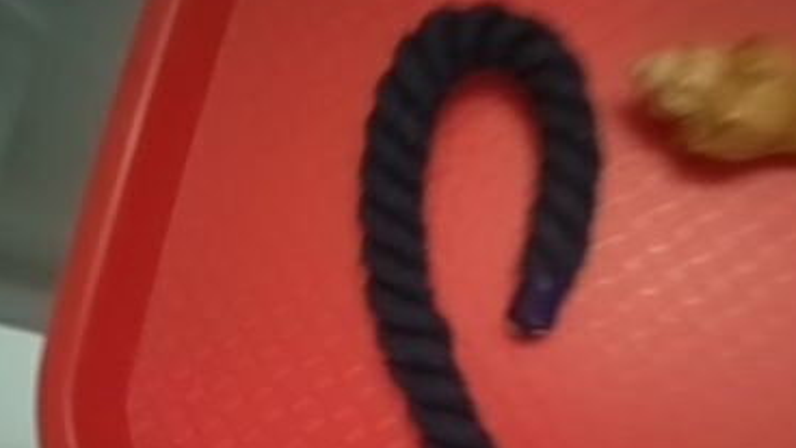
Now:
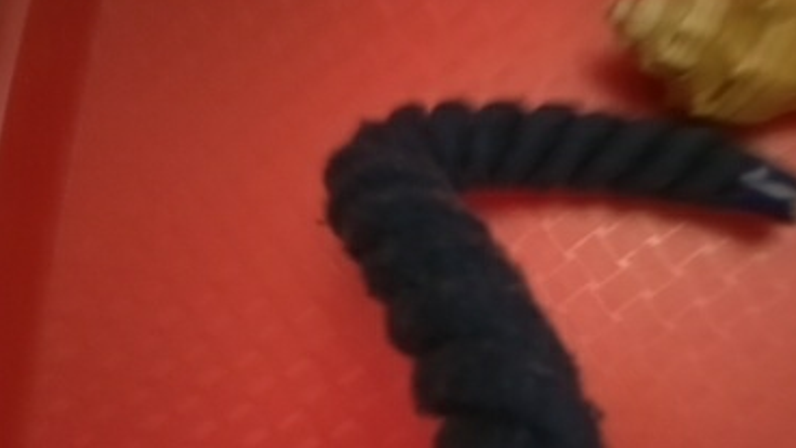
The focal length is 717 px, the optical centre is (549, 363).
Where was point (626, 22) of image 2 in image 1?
[642, 77]
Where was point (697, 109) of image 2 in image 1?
[693, 147]
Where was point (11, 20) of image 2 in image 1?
[160, 36]
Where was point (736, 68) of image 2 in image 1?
[724, 117]
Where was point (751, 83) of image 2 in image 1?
[736, 130]
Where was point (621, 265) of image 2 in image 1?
[627, 267]
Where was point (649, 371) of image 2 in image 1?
[643, 354]
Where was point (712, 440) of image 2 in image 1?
[691, 414]
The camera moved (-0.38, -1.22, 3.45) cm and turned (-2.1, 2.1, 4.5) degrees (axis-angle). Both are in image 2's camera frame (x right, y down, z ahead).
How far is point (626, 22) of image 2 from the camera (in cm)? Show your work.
Same point in image 1: (642, 77)
Lens distortion: small
With the camera's turn undone = (642, 77) rotated by (2.1, -2.1, -4.5) degrees = (593, 42)
Disparity in x = 593 - 626 = -33 px
Pixels from centre = 593 - 549 = 44 px
Depth = (focal length * move right - pixels from centre * move ahead) / disparity = (717 * (-0.38) - 44 * 3.45) / (-33) = (-272.46 - 151.8) / (-33) = -424.26 / (-33) = 12.9 cm
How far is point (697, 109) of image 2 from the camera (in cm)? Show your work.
Same point in image 1: (693, 147)
Lens distortion: small
With the camera's turn undone = (693, 147) rotated by (2.1, -2.1, -4.5) degrees = (649, 110)
Disparity in x = 649 - 697 = -48 px
Pixels from centre = 649 - 549 = 100 px
Depth = (focal length * move right - pixels from centre * move ahead) / disparity = (717 * (-0.38) - 100 * 3.45) / (-48) = (-272.46 - 345) / (-48) = -617.46 / (-48) = 12.9 cm
